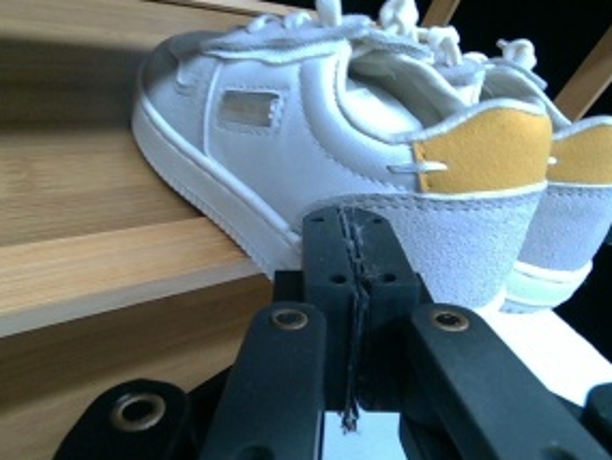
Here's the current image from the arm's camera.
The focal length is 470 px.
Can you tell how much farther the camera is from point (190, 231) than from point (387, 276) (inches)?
Approximately 2.5 inches.

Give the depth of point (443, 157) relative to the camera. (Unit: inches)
Approximately 4.4 inches.

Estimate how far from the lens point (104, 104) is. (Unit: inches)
Approximately 7.4 inches.

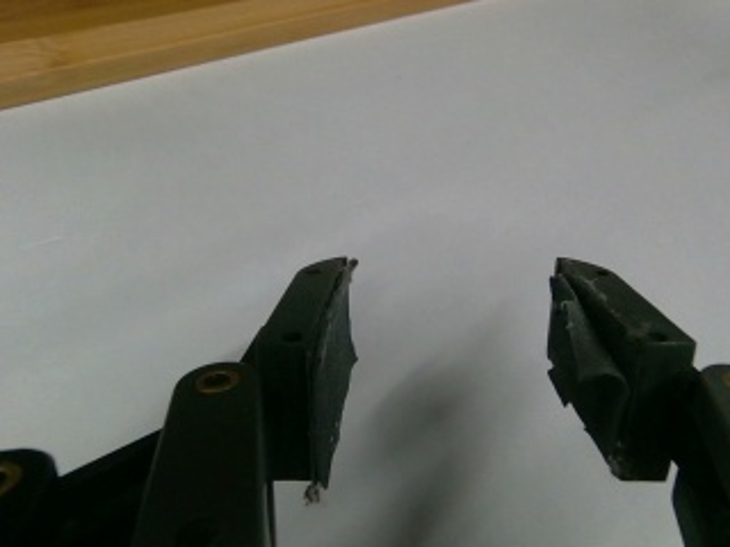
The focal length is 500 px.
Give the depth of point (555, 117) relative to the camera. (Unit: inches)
Approximately 7.7 inches.

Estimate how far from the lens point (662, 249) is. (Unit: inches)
Approximately 6.3 inches.

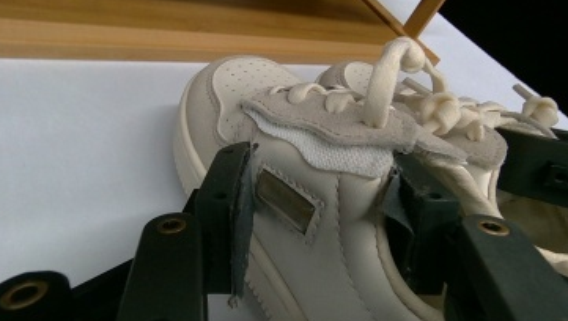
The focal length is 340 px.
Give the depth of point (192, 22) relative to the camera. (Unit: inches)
Approximately 9.4 inches.

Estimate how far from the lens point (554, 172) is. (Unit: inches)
Approximately 4.2 inches.

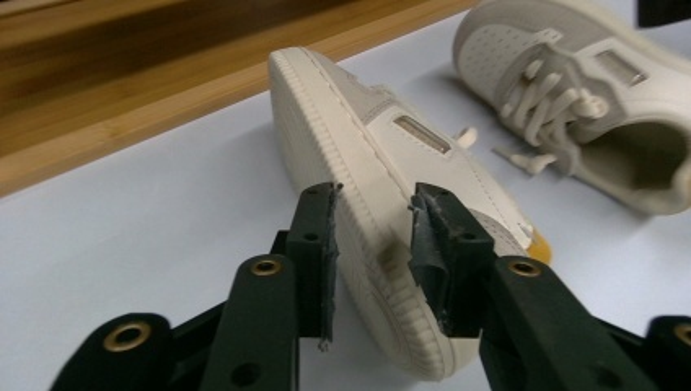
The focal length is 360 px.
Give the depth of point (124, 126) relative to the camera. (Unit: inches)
Approximately 8.5 inches.

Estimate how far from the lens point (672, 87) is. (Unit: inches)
Approximately 6.6 inches.

